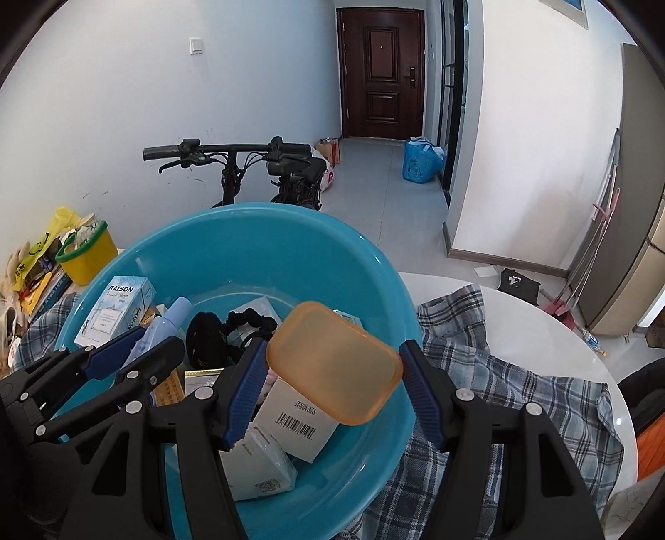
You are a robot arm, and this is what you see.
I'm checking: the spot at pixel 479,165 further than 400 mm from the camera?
Yes.
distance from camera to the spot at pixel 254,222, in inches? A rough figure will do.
11 in.
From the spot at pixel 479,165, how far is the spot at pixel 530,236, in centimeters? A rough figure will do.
58 cm.
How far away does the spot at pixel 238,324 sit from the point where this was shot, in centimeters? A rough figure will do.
24 cm.
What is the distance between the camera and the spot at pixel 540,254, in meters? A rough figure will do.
1.24 m.
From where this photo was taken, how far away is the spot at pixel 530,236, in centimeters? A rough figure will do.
119 cm.
